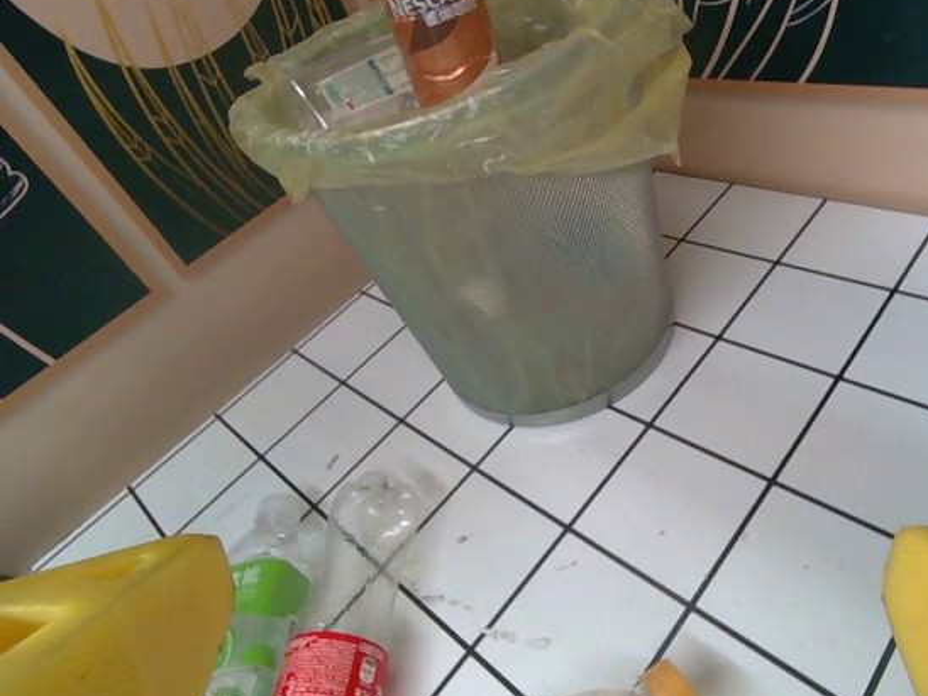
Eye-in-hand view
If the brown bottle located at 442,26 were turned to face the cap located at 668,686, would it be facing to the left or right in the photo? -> right
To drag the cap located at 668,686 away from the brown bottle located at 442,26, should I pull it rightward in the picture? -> yes
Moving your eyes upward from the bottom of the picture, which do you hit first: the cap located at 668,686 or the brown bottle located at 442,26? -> the cap
